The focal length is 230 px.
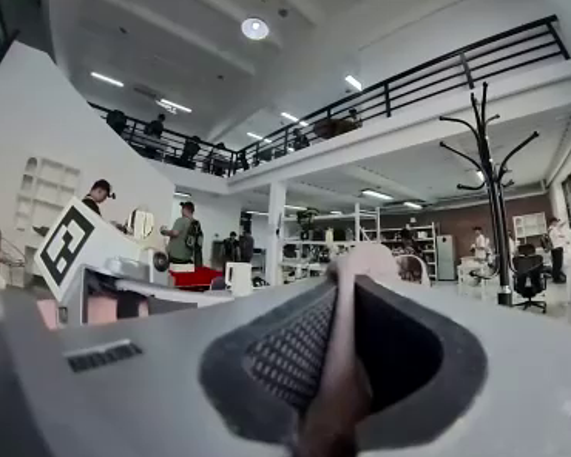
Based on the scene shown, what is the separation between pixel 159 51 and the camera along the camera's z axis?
5152 millimetres

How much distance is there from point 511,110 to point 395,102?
1.715m

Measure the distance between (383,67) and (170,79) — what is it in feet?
21.772

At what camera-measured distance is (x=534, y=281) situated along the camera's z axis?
2.511 meters

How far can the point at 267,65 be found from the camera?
18.414 feet

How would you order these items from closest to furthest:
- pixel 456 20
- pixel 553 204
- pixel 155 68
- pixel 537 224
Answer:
pixel 456 20 → pixel 553 204 → pixel 537 224 → pixel 155 68

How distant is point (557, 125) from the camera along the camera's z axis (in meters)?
1.626

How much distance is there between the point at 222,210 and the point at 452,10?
25.858 feet

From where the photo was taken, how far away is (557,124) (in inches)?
62.78

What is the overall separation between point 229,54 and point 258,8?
5.900 ft

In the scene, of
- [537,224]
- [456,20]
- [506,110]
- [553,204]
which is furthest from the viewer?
[537,224]

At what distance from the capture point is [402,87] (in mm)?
2703

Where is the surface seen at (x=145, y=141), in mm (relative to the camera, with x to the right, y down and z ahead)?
(-3665, -1979, 5536)

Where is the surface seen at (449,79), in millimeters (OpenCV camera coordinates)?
(2105, -1873, 2099)

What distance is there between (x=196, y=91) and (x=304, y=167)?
557.8cm

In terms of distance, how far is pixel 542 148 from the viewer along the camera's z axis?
91.52 inches

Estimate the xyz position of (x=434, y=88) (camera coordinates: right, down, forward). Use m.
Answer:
(1.964, -1.817, 2.301)

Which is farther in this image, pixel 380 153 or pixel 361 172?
pixel 361 172

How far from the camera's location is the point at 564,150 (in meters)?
2.014

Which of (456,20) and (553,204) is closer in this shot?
(456,20)

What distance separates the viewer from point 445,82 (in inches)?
85.18

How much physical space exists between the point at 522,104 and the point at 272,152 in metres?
5.291

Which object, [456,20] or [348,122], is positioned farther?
[348,122]
